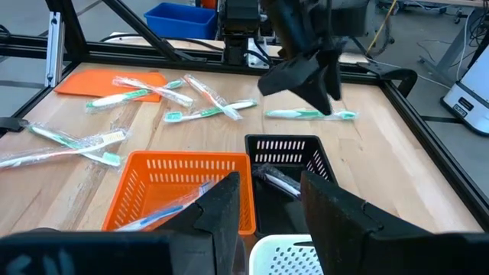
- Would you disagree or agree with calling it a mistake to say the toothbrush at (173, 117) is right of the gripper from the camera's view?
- agree
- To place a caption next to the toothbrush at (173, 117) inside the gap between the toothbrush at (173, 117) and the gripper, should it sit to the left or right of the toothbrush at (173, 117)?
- right
